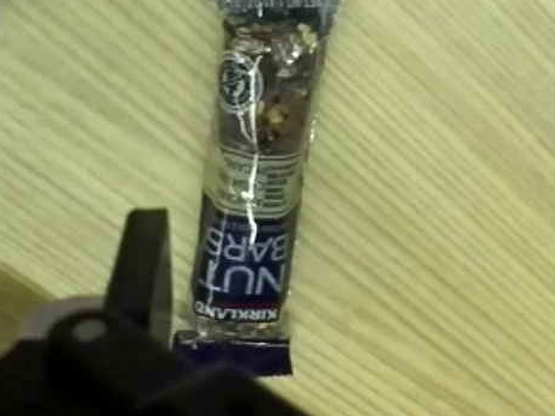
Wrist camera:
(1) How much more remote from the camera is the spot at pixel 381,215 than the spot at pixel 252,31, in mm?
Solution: 57
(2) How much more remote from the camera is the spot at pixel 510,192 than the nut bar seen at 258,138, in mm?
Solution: 43
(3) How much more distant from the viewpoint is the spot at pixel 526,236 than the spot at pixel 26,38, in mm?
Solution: 53
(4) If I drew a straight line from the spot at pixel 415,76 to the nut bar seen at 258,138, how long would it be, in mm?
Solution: 62
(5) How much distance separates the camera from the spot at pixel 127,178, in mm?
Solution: 310
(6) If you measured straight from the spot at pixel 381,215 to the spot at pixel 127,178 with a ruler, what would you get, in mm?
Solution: 94
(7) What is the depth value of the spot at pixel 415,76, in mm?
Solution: 303
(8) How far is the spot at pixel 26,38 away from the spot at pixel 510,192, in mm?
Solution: 181
